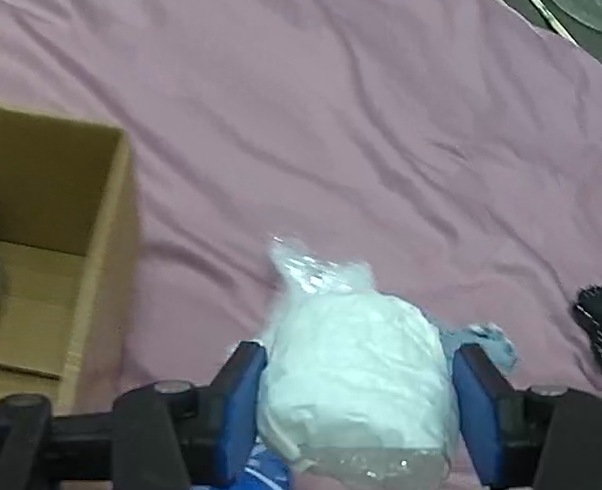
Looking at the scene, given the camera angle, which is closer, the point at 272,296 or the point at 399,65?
the point at 272,296

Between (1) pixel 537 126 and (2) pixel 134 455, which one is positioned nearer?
(2) pixel 134 455

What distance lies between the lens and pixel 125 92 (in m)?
0.403

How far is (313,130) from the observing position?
0.417m

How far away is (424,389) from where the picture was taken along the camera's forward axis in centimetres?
13.0

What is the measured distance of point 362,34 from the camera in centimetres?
47.5

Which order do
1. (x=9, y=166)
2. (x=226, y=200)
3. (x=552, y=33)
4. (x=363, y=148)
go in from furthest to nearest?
1. (x=552, y=33)
2. (x=363, y=148)
3. (x=226, y=200)
4. (x=9, y=166)

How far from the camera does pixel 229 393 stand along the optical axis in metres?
0.114

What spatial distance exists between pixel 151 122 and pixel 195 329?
0.137 meters

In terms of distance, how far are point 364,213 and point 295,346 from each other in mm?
256

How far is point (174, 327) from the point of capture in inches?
12.78

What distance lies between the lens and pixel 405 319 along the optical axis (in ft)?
0.470

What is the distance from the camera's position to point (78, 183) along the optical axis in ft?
0.949

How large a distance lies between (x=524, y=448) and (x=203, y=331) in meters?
0.244

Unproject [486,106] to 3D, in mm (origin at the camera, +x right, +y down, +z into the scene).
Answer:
(131, -98, 463)

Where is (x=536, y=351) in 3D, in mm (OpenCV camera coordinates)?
(129, 60, 357)

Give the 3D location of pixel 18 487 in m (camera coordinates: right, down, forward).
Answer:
(-0.035, 0.030, 0.075)

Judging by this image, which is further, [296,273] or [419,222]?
[419,222]

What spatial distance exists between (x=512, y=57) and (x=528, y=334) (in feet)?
0.791

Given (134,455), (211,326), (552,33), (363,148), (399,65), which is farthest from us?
(552,33)

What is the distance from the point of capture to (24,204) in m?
0.302

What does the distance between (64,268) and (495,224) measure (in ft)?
0.823

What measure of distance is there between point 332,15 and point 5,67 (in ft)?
0.771
